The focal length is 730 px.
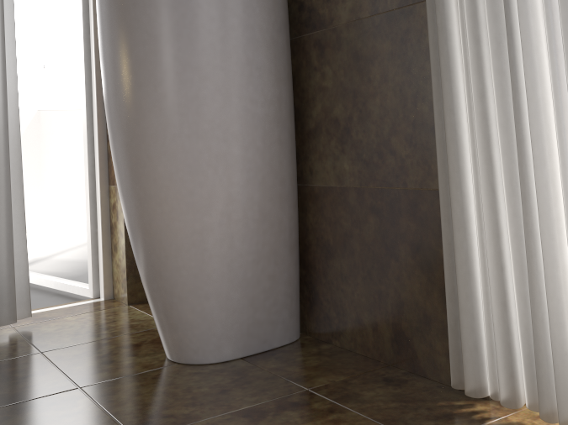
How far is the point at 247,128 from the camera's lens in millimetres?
1557

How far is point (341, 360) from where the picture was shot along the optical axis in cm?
163

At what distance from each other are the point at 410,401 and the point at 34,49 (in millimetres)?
2034

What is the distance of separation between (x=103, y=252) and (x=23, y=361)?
0.65 m

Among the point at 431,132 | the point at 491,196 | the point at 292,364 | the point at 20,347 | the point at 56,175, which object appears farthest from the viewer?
the point at 56,175

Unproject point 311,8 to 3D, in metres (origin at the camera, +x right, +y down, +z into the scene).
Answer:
(0.07, -0.47, 1.66)

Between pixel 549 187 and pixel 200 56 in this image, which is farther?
pixel 200 56

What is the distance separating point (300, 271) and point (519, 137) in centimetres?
82

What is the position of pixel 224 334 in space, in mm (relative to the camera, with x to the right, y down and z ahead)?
(-128, 254, 1662)

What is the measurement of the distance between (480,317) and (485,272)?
79 millimetres

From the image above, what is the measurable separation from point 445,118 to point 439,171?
0.10 meters

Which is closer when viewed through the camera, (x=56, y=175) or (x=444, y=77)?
(x=444, y=77)

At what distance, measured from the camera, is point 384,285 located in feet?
5.11

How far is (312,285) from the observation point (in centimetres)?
180

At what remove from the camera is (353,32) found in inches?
60.3

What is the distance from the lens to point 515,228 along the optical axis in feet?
3.84

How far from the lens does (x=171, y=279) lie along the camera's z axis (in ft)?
5.32

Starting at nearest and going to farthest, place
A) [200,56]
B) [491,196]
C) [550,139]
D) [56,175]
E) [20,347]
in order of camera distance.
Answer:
1. [550,139]
2. [491,196]
3. [200,56]
4. [20,347]
5. [56,175]

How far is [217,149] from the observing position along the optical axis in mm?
1536

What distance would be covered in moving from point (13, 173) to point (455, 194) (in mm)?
1371

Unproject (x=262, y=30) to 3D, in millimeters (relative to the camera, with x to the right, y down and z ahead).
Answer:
(-47, -394, 1554)

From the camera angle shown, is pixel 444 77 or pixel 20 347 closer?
pixel 444 77

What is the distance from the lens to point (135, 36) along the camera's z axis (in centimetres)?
151
